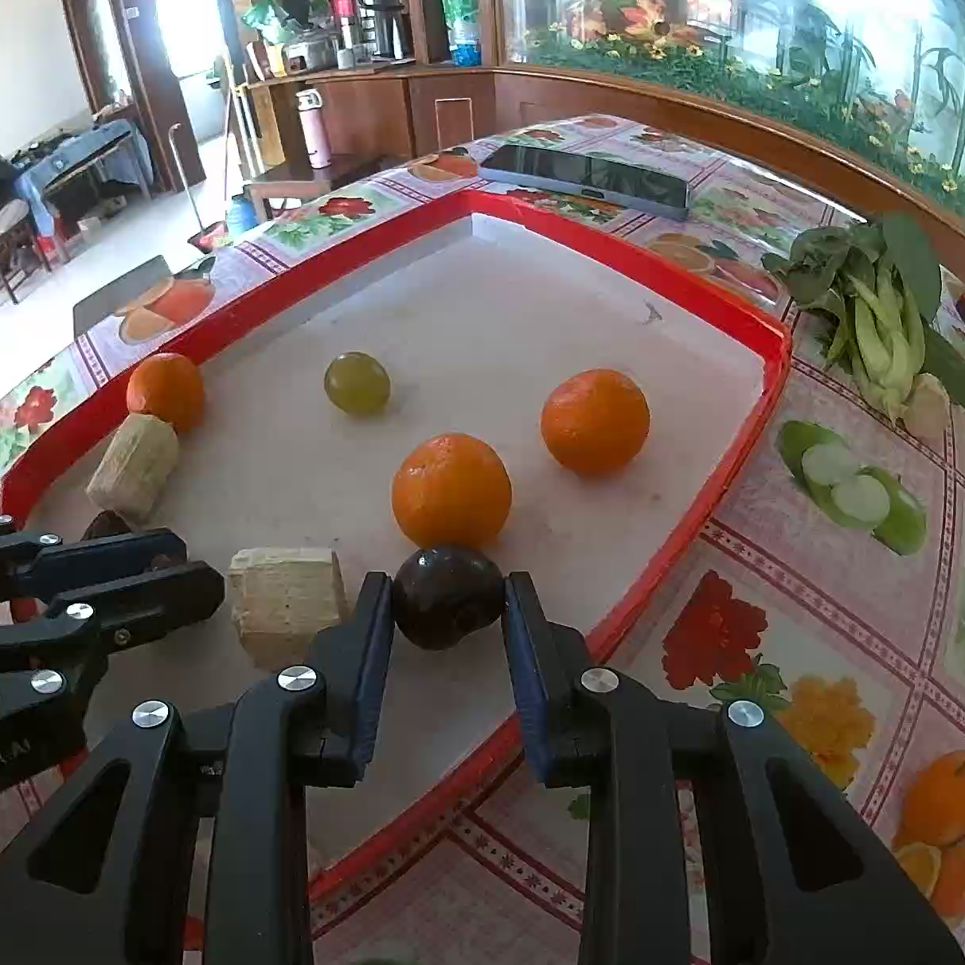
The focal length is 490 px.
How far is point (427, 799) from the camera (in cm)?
8.7
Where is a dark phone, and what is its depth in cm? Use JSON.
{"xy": [619, 183], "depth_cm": 30.9}
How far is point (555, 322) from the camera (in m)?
0.22
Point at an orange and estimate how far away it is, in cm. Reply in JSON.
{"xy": [451, 488], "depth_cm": 13.2}
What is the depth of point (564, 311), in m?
0.22
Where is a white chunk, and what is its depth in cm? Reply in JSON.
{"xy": [142, 456], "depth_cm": 15.6}
